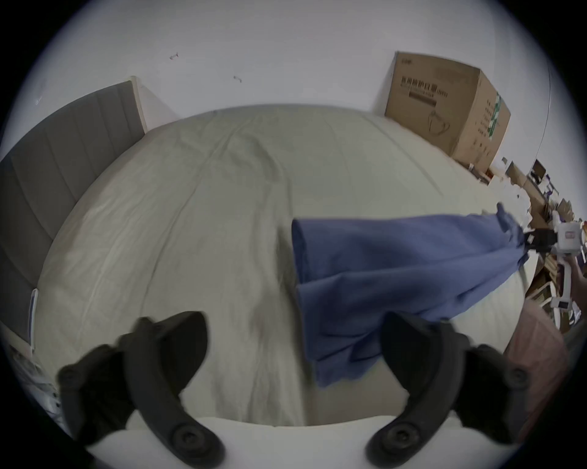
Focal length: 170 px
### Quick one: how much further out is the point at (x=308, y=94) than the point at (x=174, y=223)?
Roughly 56.6 cm farther from the camera.

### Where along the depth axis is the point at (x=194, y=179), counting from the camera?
Maybe 26.3 cm.

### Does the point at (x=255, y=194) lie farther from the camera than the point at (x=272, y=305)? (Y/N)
Y

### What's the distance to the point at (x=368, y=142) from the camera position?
The depth is 41.1 cm.

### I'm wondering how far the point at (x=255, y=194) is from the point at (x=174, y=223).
Around 12.0 cm, point to point.

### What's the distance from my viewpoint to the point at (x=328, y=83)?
It's about 72.5 cm away.

